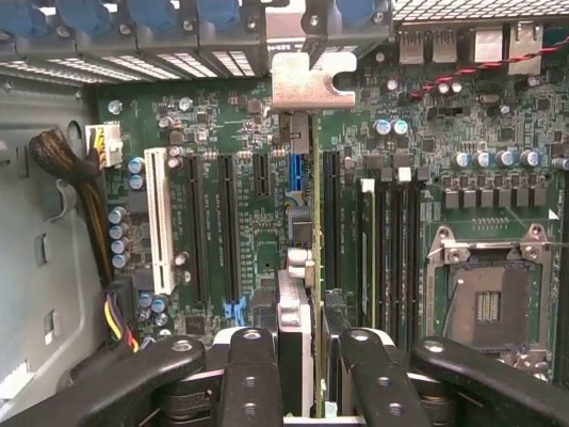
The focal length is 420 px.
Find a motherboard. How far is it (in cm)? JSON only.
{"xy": [440, 184], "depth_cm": 24.9}
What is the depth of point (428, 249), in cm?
25.3
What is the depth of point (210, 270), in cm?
25.7
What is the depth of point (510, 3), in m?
0.178
